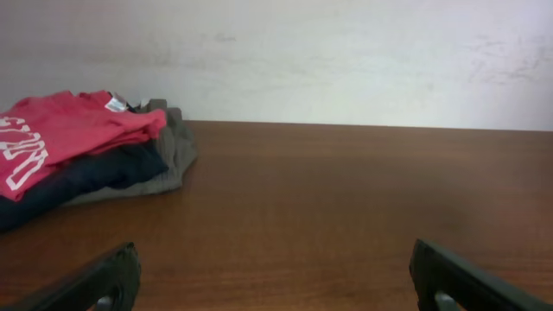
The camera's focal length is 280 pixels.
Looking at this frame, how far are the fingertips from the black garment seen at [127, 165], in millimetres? 316
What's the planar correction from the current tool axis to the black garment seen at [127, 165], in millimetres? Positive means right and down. (-187, 92)
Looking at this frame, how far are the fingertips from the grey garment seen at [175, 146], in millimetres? 392
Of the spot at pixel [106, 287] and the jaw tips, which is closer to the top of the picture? the jaw tips
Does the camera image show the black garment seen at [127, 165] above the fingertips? yes
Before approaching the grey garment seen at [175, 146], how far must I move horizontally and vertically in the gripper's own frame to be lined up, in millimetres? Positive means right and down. (-163, 111)
